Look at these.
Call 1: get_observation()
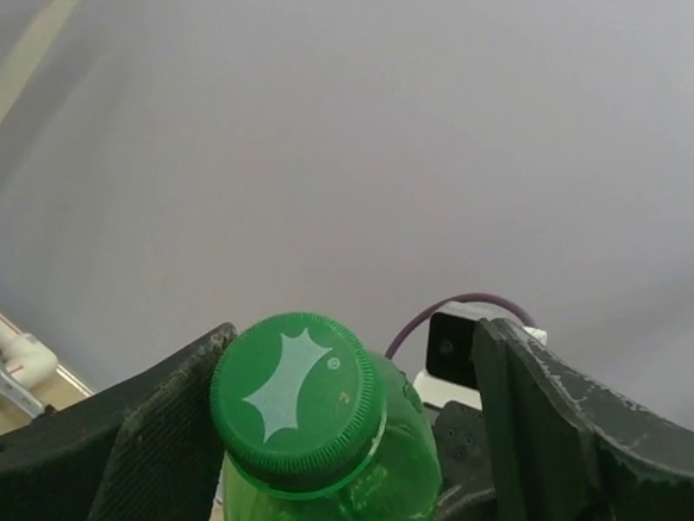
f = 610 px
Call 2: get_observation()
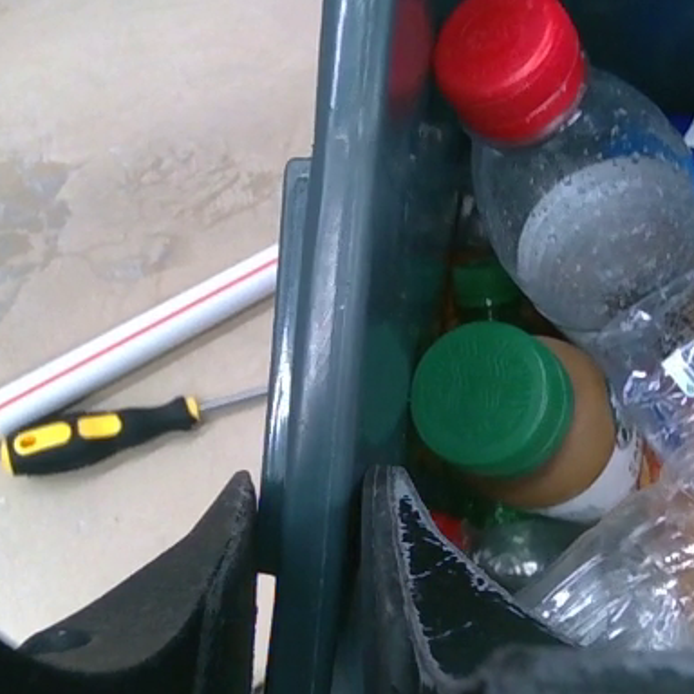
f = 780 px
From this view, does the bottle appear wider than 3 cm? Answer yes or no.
yes
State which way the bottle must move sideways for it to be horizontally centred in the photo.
left
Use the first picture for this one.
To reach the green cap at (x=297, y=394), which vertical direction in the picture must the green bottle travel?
up
